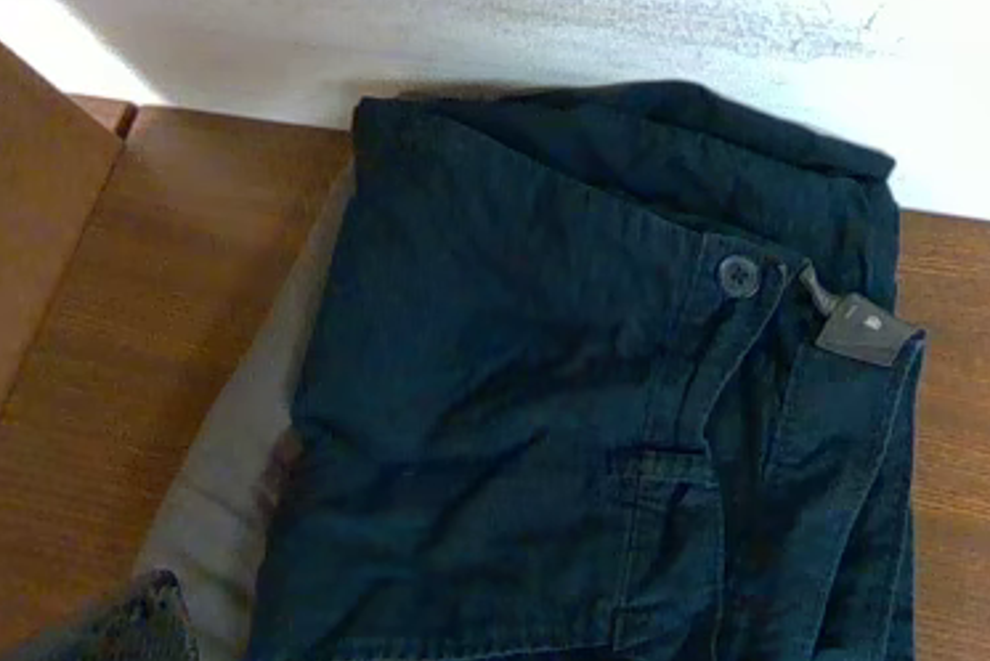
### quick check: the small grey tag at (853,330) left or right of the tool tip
right

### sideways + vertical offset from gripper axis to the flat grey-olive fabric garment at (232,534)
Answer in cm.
left by 16.9 cm, down by 18.4 cm

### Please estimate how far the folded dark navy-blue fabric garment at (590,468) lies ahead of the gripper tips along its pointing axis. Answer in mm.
206 mm

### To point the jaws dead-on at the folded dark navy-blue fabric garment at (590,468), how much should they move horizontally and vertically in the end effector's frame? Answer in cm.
left by 1.0 cm, down by 13.3 cm

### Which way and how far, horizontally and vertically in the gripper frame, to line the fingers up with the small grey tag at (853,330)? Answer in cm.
right by 9.2 cm, down by 8.2 cm

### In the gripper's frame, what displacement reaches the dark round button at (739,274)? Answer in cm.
right by 5.0 cm, down by 6.9 cm, forward by 24.9 cm

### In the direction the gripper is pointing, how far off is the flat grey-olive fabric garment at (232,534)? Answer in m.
0.225 m

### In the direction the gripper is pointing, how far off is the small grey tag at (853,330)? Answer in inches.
8.9 in

